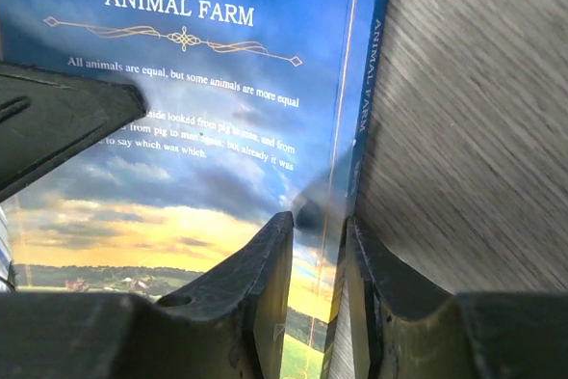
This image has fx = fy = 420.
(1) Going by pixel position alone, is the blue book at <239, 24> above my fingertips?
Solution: Yes
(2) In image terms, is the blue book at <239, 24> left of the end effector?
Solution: Yes
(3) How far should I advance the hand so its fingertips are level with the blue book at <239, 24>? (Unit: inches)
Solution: 1.6
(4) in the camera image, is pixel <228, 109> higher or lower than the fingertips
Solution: Higher
